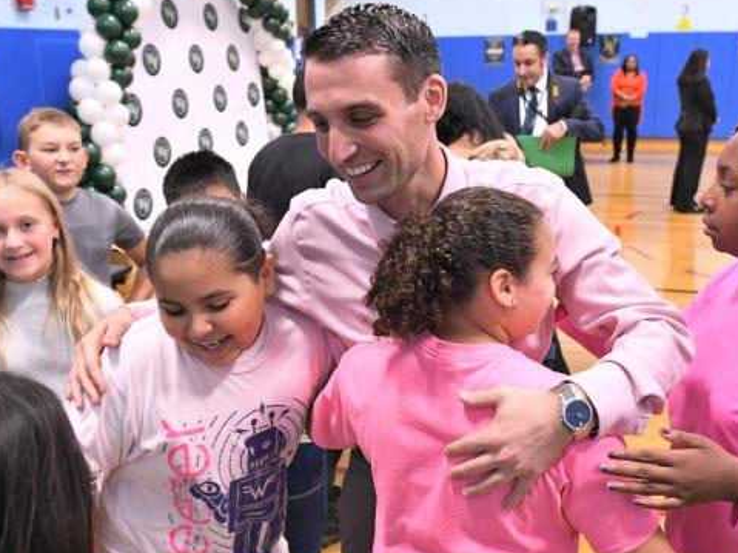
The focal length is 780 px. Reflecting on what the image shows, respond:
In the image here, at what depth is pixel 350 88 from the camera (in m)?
1.37

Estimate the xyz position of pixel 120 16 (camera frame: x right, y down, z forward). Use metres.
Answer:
(-1.94, -2.03, 6.16)

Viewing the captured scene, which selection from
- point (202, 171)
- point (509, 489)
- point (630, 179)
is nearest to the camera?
point (509, 489)

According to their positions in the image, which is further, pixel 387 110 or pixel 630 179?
pixel 630 179

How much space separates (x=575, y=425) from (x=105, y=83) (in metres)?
5.74

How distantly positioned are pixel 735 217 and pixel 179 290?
950mm

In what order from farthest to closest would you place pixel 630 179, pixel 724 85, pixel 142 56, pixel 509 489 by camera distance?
1. pixel 724 85
2. pixel 630 179
3. pixel 142 56
4. pixel 509 489

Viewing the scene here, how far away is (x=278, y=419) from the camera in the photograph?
1.50 metres

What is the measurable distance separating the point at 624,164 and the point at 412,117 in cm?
1211

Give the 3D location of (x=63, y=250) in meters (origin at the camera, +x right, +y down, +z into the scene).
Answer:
(-0.94, -0.08, 2.42)

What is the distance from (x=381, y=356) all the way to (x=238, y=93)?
7.29 m

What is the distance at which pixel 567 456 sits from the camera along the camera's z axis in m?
1.14

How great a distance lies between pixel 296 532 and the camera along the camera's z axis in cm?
228

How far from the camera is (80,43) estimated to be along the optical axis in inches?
241

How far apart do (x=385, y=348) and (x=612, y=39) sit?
14848 mm

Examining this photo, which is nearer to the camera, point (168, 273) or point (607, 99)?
point (168, 273)

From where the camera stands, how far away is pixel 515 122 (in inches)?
191

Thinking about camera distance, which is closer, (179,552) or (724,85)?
(179,552)

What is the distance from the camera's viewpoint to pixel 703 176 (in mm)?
11213

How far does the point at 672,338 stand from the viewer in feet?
4.19

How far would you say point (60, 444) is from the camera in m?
1.02

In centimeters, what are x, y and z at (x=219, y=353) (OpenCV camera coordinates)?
(-27, 14, 143)

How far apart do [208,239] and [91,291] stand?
3.97 feet
